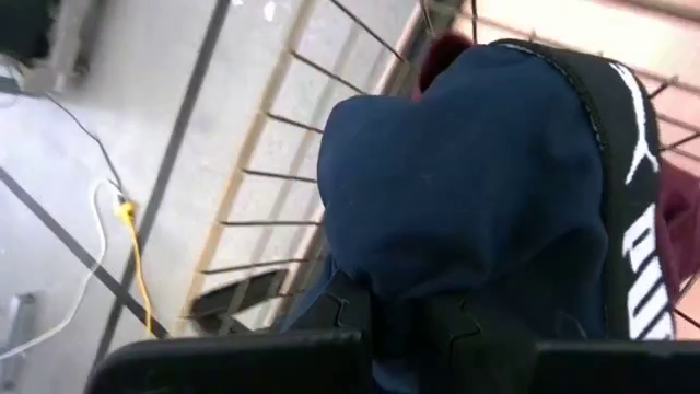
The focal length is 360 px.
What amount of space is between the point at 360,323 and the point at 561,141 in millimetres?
66

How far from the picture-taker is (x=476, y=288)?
0.081 m

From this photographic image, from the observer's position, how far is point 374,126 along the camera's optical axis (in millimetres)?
95

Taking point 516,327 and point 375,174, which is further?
point 375,174

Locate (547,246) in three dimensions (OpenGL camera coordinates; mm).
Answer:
(49, -12, -89)

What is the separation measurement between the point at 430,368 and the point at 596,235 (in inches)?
2.10

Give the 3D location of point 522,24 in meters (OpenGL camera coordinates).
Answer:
(0.107, 0.111, -0.222)

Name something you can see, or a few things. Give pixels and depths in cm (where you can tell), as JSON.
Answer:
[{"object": "navy cloth", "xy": [470, 187], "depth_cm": 8.4}, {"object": "wire rack", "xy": [273, 174]}]

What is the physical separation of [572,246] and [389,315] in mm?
49

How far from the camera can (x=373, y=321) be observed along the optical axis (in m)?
0.064

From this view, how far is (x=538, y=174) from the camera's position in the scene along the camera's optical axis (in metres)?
0.087

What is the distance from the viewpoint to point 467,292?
7.7 centimetres

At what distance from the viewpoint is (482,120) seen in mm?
86

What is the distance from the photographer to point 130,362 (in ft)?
0.117

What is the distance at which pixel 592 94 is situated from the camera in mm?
89

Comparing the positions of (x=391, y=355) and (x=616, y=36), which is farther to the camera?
(x=616, y=36)
